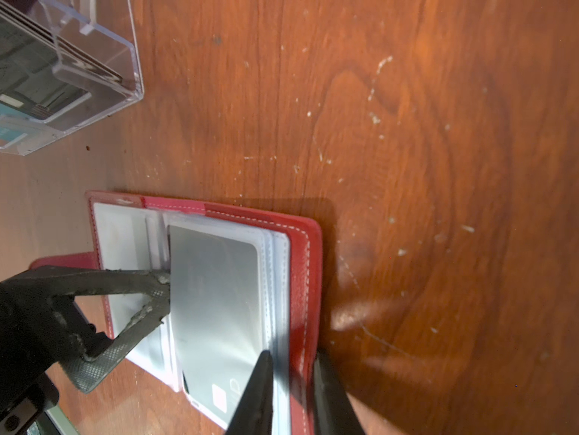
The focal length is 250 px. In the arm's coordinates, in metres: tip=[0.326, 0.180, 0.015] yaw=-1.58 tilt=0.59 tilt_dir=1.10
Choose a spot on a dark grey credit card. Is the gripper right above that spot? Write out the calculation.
Dark grey credit card: pixel (216, 296)
Spot straight below the gripper: (289, 364)
Error right in the image ≈ -0.034 m
Error up in the image ≈ 0.018 m
Image right, in the arm's axes = (cos(yaw), sin(yaw)) = (cos(-1.58), sin(-1.58)) = (-0.009, -1.000)
Image up, in the arm's axes = (-sin(yaw), cos(yaw)) = (1.000, -0.009)
Move = error right × image right + error up × image up = -0.034 × (-0.009, -1.000) + 0.018 × (1.000, -0.009) = (0.018, 0.034) m
New position = tip + move = (0.326, 0.180) + (0.018, 0.034) = (0.344, 0.214) m
Length of the move = √(0.018² + 0.034²) = 0.038 m
Lined up (within 0.02 m)? 0.038 ≥ 0.02, so no
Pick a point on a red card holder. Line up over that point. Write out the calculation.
Red card holder: pixel (304, 273)
Spot straight below the gripper: (289, 364)
Error right in the image ≈ 0.005 m
Error up in the image ≈ 0.034 m
Image right, in the arm's axes = (cos(yaw), sin(yaw)) = (cos(-1.58), sin(-1.58)) = (-0.009, -1.000)
Image up, in the arm's axes = (-sin(yaw), cos(yaw)) = (1.000, -0.009)
Move = error right × image right + error up × image up = 0.005 × (-0.009, -1.000) + 0.034 × (1.000, -0.009) = (0.034, -0.005) m
New position = tip + move = (0.326, 0.180) + (0.034, -0.005) = (0.360, 0.175) m
Length of the move = √(0.034² + (-0.005)²) = 0.034 m
Already lined up (within 0.02 m)? 0.034 ≥ 0.02, so no
